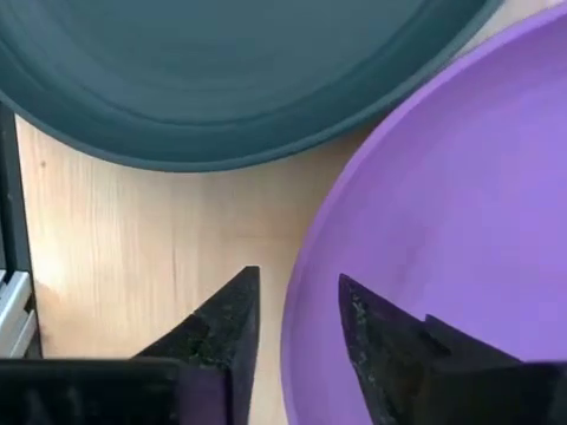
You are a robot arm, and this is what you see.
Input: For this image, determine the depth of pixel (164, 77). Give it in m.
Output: Looks like 0.12 m.
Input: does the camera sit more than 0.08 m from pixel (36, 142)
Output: yes
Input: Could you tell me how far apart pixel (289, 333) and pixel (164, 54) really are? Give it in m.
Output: About 0.10 m.
